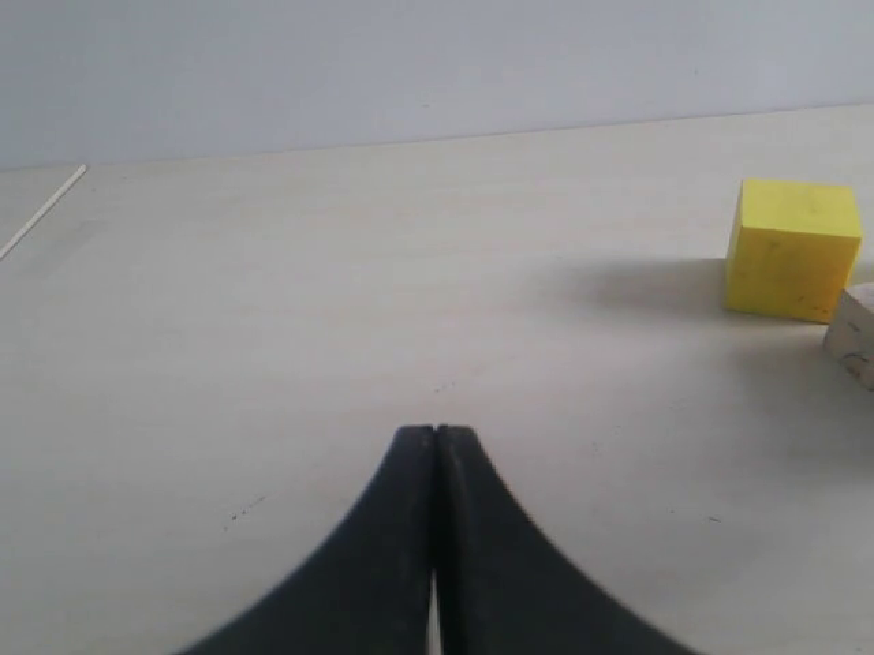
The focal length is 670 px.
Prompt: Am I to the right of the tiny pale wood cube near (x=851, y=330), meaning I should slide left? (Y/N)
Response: N

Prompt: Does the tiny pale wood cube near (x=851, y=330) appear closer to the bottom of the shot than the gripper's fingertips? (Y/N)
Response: N

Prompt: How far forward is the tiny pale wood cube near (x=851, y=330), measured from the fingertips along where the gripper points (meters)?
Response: 0.225 meters

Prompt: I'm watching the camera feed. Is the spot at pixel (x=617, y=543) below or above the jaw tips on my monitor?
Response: below

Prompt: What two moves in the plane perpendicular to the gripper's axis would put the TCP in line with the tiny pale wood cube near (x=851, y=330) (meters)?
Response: 0.216 meters to the right, then 0.069 meters down

